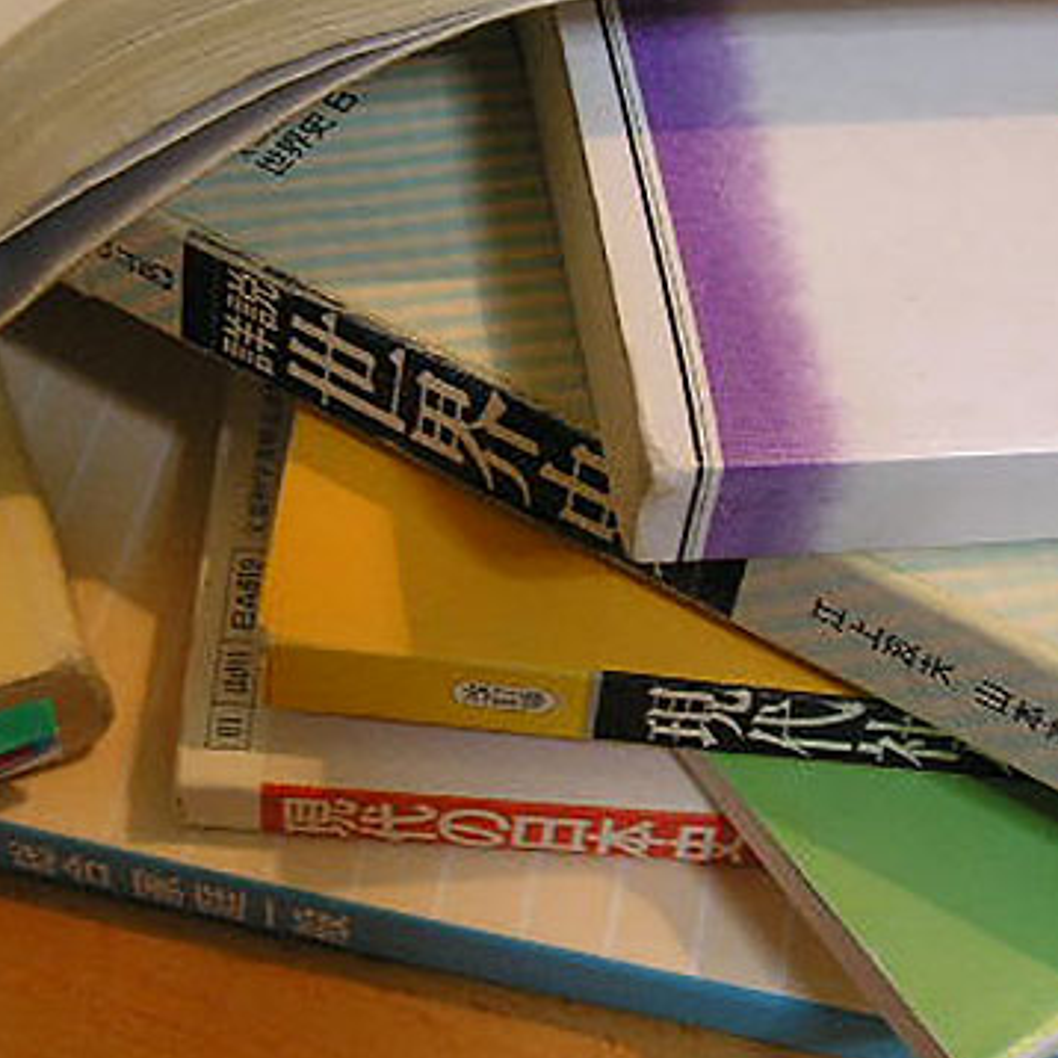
Q1. What's the spatial distance between the closed book at (370, 752) and the textbook at (512, 625)? Reply in plain English.
A1. The distance of the closed book at (370, 752) from the textbook at (512, 625) is about 0.033 metres.

Q2. Camera-to-closed book at (370, 752) range? Reply in plain English.
A2. Looking through the camera, the closed book at (370, 752) is about 0.446 metres away.

